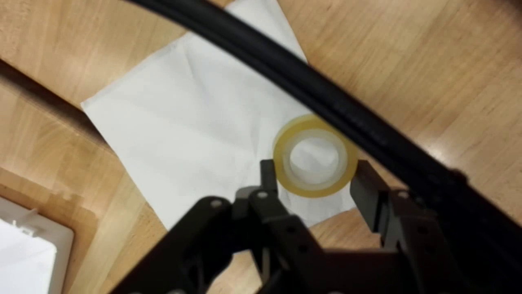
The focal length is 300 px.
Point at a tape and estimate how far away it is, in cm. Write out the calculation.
Location: (307, 127)
Edges: (277, 135), (345, 184)
Apparent size = sqrt((345 - 277)**2 + (184 - 135)**2) = 84 px
True size ~ 4.9 cm
Depth = focal length * true size / apparent size = 300 * 4.9 / 84 = 17.5 cm
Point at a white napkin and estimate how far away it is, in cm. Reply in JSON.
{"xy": [189, 117], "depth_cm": 22.5}
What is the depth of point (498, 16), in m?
0.18
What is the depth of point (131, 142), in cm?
23.8
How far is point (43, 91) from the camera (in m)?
0.24
